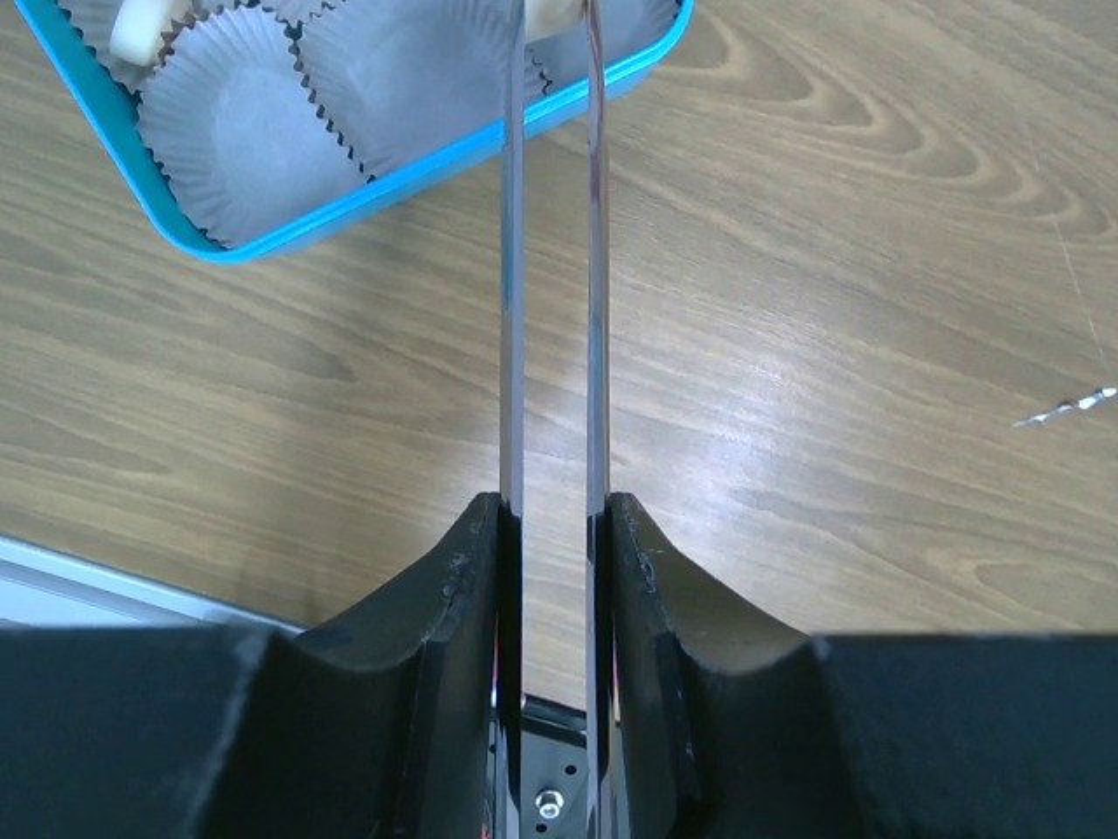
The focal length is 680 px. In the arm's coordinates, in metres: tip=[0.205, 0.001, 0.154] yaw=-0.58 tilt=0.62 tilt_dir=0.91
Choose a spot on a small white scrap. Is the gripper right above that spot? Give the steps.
Small white scrap: at (1073, 402)
Going straight down, the gripper lands at: (542, 374)
Error right in the image ≈ 0.244 m
Error up in the image ≈ -0.018 m
Image right, in the arm's axes = (cos(yaw), sin(yaw)) = (cos(-0.58), sin(-0.58)) = (0.836, -0.548)
Image up, in the arm's axes = (-sin(yaw), cos(yaw)) = (0.548, 0.836)
Move = error right * image right + error up * image up = 0.244 * (0.836, -0.548) + (-0.018) * (0.548, 0.836) = (0.194, -0.149) m
New position = tip + move = (0.205, 0.001) + (0.194, -0.149) = (0.399, -0.148) m
Length of the move = sqrt(0.194^2 + (-0.149)^2) = 0.245 m
Lined up (within 0.02 m)? 0.245 >= 0.02, so no
